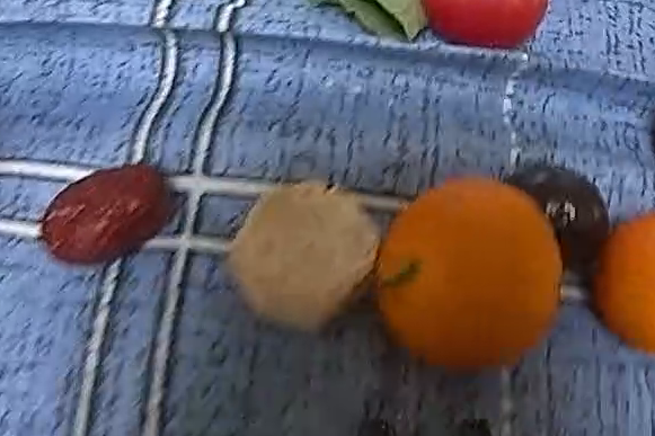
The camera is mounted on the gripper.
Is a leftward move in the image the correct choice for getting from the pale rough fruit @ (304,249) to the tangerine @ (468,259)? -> No.
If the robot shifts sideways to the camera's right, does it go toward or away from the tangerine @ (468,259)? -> Toward.
